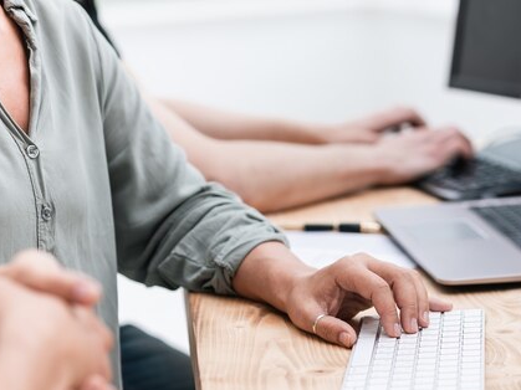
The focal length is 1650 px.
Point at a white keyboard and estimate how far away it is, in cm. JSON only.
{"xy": [419, 364], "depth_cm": 144.2}
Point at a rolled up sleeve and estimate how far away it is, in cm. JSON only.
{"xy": [168, 199], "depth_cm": 168.0}
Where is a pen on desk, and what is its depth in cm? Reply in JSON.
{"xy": [337, 227], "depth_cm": 183.1}
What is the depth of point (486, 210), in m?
1.852
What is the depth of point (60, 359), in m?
1.199
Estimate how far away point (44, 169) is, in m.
1.539
